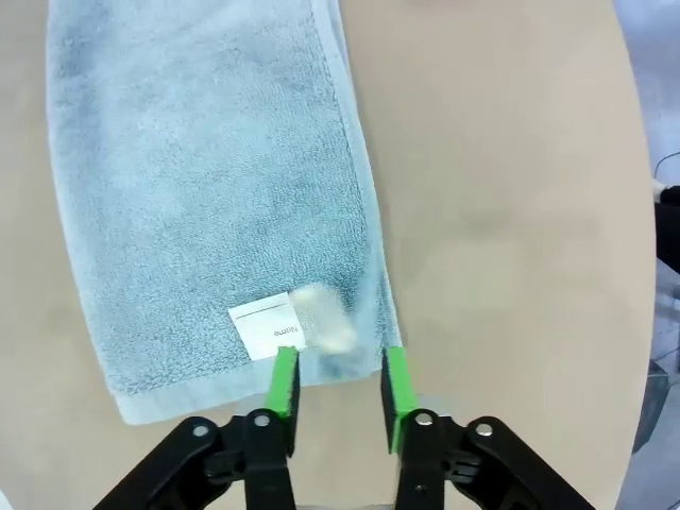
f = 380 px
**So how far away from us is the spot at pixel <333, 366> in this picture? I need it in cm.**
~20.2 cm

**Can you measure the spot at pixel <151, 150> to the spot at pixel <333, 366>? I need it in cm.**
~15.0 cm

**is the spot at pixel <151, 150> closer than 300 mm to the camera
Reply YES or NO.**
YES

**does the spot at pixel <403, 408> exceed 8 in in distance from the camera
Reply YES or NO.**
NO

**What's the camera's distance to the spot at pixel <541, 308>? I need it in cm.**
~20.1 cm

